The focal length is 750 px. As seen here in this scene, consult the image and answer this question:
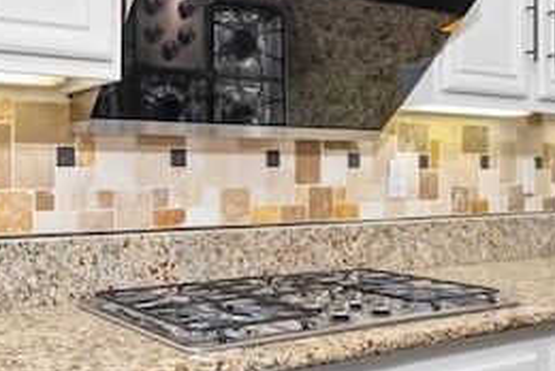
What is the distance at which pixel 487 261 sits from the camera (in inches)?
99.5

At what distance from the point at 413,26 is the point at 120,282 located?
38.8 inches

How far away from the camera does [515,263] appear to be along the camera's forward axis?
254cm

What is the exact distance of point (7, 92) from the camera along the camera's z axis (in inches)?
62.9

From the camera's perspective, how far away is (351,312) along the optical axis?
1.49m

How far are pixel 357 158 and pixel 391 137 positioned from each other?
0.51ft

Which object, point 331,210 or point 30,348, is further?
point 331,210

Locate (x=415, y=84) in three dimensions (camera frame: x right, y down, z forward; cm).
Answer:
(36, -27, 204)

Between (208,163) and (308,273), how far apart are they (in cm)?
40

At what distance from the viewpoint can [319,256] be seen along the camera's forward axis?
210cm

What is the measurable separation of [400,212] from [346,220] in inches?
9.0

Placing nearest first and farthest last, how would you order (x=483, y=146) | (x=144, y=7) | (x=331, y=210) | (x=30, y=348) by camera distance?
(x=30, y=348) → (x=144, y=7) → (x=331, y=210) → (x=483, y=146)

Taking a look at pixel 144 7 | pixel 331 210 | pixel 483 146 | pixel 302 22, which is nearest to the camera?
pixel 144 7

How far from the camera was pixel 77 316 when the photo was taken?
58.1 inches

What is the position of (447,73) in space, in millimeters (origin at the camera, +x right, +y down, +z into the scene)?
(448, -301, 2073)

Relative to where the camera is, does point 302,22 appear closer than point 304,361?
No

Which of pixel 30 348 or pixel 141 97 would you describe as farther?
pixel 141 97

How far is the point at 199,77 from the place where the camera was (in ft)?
5.49

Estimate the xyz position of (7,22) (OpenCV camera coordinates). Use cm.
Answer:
(-49, -30, 131)

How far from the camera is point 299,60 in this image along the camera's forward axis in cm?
184

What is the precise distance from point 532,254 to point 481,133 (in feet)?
1.52

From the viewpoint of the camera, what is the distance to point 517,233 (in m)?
2.64

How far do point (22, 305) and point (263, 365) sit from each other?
0.63 meters
